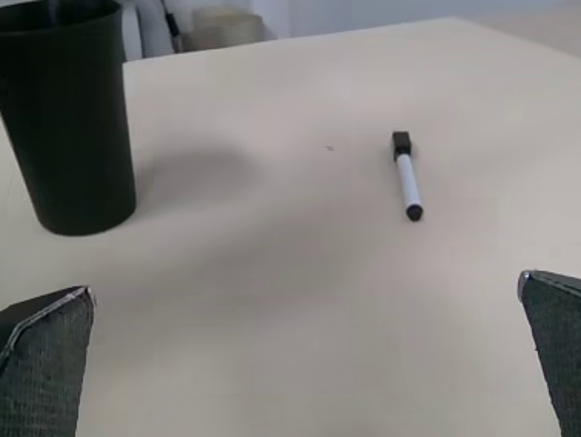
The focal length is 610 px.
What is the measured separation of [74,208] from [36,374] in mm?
273

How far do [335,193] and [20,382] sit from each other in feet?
1.015

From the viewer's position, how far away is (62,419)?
0.260ft

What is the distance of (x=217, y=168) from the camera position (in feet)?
1.333

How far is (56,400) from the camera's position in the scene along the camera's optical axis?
7.8 centimetres

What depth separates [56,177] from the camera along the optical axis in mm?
318

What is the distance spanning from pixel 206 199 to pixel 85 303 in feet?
0.902

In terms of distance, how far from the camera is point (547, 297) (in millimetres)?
97

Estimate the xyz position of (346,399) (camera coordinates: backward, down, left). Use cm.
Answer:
(-22.2, 6.7, -2.1)

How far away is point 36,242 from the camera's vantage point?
336 mm

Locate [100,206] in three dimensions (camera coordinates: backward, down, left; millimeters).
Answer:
(-333, -7, 106)

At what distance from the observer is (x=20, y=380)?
0.223 feet

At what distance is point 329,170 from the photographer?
0.397 meters

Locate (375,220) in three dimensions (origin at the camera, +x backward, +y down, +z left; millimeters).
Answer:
(-341, 2, -46)

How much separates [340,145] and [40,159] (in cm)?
20.2

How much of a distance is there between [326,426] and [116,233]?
0.185 m

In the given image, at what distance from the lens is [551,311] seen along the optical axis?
0.315 feet

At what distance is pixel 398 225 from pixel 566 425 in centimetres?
24.8
